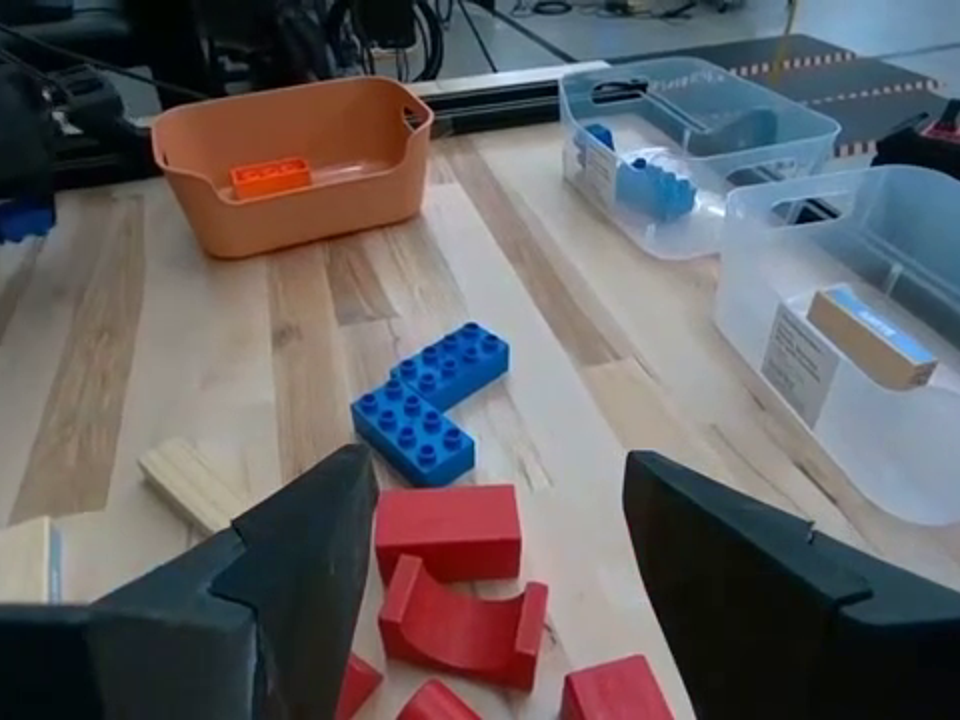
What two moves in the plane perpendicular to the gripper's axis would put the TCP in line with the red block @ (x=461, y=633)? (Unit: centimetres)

You'd move 0.7cm left and 13.2cm down.

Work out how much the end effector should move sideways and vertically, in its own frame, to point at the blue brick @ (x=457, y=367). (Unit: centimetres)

It's 0.7cm left and 7.3cm down.

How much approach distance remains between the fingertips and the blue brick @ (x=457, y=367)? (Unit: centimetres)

It's 24.7cm.

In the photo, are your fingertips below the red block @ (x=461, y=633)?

No.

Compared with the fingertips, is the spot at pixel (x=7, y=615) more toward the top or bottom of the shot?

The spot at pixel (x=7, y=615) is nearer the bottom of the shot than the fingertips.

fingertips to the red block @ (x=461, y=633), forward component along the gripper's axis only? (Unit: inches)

Approximately 4.2in.

